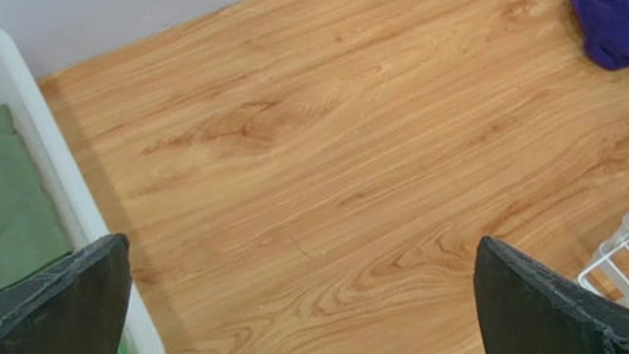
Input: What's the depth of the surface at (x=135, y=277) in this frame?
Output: I'd estimate 49.1cm.
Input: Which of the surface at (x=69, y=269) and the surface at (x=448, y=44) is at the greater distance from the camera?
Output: The surface at (x=448, y=44) lies farther out.
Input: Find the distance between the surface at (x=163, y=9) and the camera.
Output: Close to 61.1cm.
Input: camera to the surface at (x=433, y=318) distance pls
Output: Estimated at 47.7cm.
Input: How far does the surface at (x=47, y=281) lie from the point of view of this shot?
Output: I'd estimate 11.0cm.
